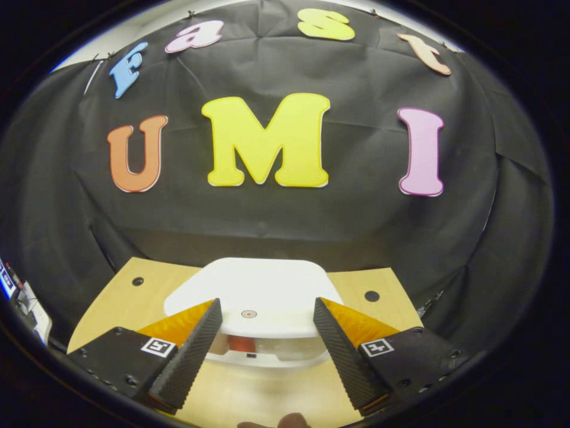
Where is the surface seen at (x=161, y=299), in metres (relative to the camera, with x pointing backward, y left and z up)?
(-0.471, 0.403, -0.318)

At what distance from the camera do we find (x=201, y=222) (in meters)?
0.57

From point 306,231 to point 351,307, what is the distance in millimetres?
310

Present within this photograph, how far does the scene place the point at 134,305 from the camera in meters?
0.41

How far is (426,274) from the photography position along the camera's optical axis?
23.93 inches

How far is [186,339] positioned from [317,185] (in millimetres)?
491

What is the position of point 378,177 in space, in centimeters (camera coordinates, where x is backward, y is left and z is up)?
(-48.1, -26.3, 11.7)

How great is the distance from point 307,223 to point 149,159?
1.861ft

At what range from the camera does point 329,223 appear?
21.70 inches

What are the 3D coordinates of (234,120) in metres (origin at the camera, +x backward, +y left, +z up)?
(-0.446, 0.129, 0.289)

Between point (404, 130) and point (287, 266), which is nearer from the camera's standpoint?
point (287, 266)

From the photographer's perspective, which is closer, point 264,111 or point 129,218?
point 264,111

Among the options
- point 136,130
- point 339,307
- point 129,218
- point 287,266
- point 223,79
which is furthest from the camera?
point 129,218

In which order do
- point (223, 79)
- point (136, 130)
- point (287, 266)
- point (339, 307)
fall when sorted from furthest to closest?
point (136, 130), point (223, 79), point (287, 266), point (339, 307)

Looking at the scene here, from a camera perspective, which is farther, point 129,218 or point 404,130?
point 129,218

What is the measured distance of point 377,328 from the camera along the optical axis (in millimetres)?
85

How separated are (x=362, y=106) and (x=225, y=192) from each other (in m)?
0.49

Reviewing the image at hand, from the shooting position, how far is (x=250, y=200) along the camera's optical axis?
1.765ft

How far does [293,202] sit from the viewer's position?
1.754 ft

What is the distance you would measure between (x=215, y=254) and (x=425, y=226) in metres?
0.74

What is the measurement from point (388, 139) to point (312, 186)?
274 millimetres

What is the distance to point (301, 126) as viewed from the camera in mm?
451

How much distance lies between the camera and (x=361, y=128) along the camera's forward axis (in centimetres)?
44.0
